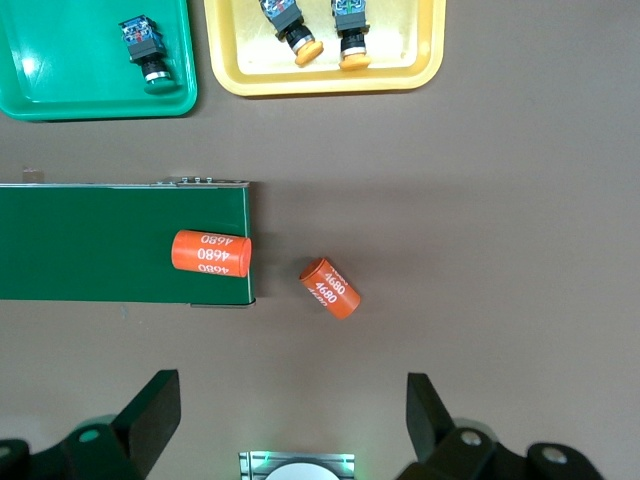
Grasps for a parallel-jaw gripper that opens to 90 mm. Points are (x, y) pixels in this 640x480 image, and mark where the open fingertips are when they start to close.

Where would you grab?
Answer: [[211, 277], [213, 226]]

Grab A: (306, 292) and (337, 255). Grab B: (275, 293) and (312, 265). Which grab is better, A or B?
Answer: A

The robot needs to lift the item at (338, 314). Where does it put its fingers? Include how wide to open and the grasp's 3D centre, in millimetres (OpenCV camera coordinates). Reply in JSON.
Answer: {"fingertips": [[316, 306], [351, 268]], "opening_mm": 76, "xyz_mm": [16, 63, 532]}

